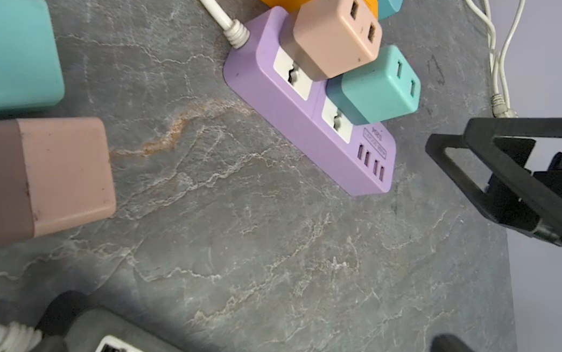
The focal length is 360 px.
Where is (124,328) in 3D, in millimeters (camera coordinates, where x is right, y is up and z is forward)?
(-63, -56, 142)

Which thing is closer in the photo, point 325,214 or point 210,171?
point 210,171

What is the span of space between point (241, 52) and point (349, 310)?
0.20 m

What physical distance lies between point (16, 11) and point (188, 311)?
0.15 metres

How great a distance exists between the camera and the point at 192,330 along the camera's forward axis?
0.20 meters

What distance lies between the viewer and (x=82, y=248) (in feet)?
0.52

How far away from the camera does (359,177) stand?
28.3cm

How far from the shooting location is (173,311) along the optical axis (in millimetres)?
191

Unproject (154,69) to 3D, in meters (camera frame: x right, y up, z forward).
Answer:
(-0.070, 0.055, 0.191)

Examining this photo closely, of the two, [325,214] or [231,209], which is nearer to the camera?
[231,209]

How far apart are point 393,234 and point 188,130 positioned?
0.771 feet

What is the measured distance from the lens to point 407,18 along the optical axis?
430 millimetres

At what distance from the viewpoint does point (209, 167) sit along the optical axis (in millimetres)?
214

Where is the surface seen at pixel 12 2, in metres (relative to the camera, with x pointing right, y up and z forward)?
(-0.101, 0.060, 0.122)

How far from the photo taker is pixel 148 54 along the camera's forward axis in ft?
0.62

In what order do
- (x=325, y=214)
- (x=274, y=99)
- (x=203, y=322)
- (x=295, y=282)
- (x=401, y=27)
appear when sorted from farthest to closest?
1. (x=401, y=27)
2. (x=325, y=214)
3. (x=295, y=282)
4. (x=274, y=99)
5. (x=203, y=322)

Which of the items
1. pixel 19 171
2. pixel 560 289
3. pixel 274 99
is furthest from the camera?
pixel 560 289

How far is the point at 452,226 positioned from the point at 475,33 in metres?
0.32

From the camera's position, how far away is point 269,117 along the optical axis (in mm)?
246

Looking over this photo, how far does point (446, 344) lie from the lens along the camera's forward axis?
0.10 meters

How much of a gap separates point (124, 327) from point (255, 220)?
0.11 m

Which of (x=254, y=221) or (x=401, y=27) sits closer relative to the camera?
(x=254, y=221)
